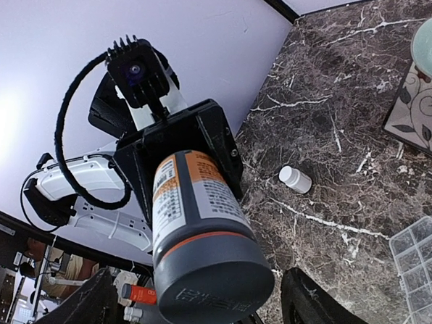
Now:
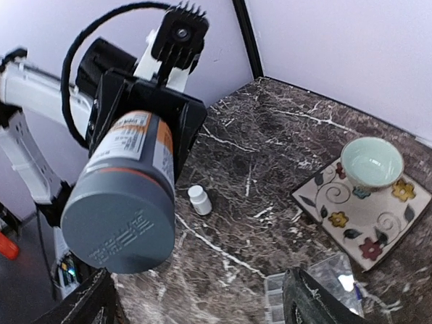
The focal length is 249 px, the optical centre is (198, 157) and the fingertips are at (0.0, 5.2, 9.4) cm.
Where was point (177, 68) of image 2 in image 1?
[162, 96]
